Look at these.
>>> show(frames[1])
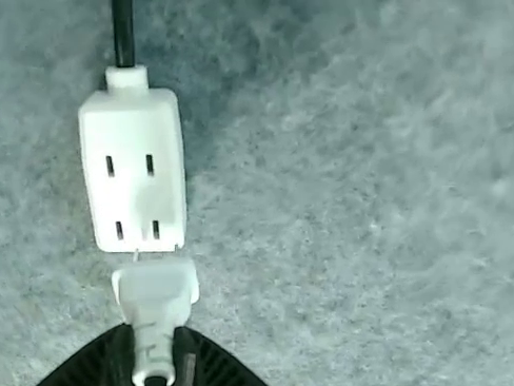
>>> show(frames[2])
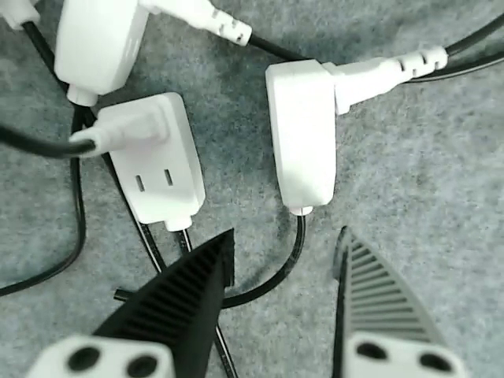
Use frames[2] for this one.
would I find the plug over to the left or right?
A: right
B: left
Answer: B
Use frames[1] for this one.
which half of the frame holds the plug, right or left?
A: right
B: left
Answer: B
